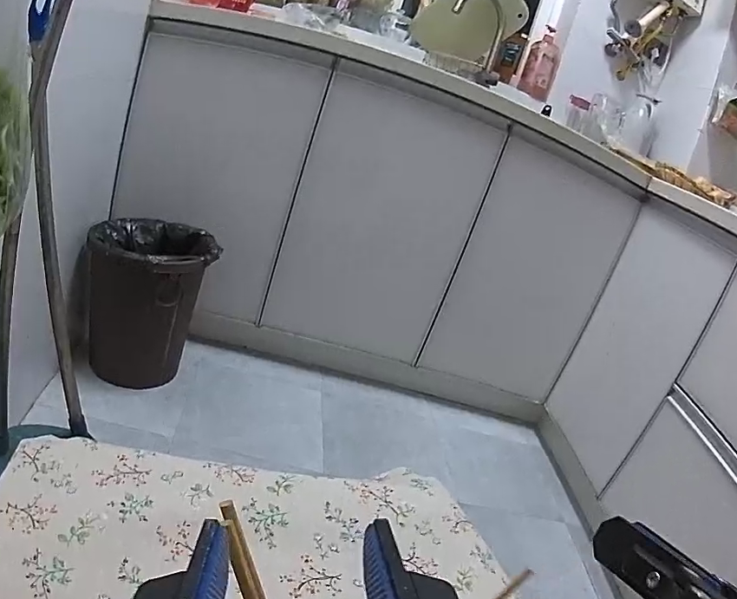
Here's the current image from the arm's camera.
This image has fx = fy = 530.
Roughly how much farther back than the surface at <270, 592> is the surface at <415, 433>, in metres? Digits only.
0.837

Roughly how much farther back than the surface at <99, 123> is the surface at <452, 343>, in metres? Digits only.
0.455

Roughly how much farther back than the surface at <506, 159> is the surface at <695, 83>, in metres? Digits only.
0.263

